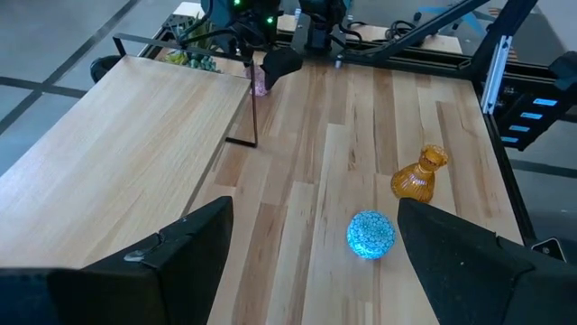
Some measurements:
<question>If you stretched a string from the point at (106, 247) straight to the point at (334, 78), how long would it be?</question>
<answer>54.6 cm</answer>
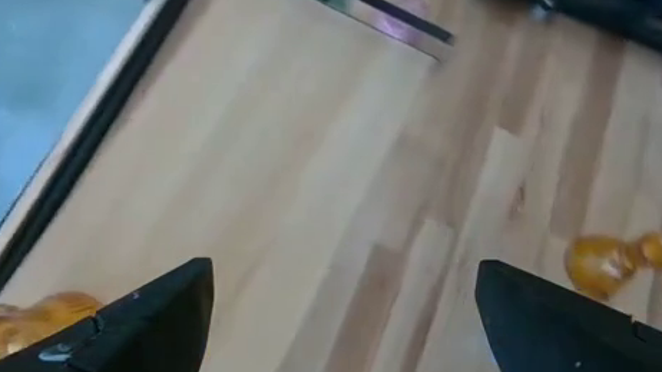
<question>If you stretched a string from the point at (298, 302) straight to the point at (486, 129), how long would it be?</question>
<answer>35.7 cm</answer>
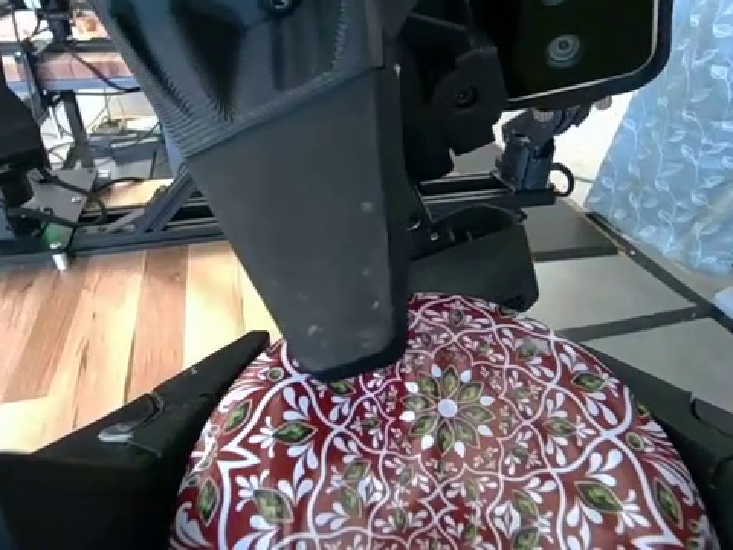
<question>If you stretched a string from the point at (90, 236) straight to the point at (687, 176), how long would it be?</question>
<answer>235.3 cm</answer>
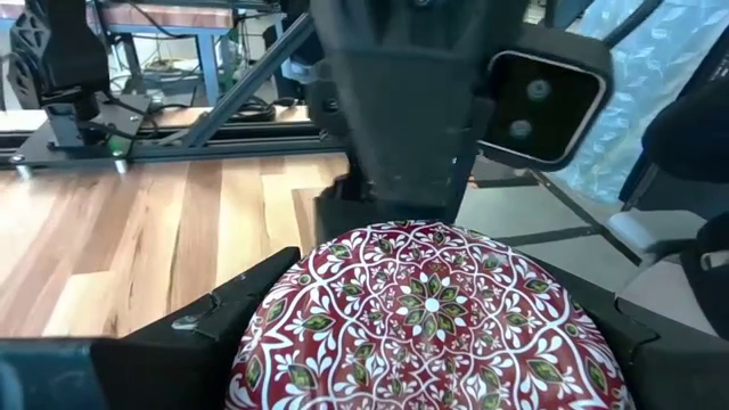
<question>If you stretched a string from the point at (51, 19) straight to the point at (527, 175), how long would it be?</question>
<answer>244.6 cm</answer>
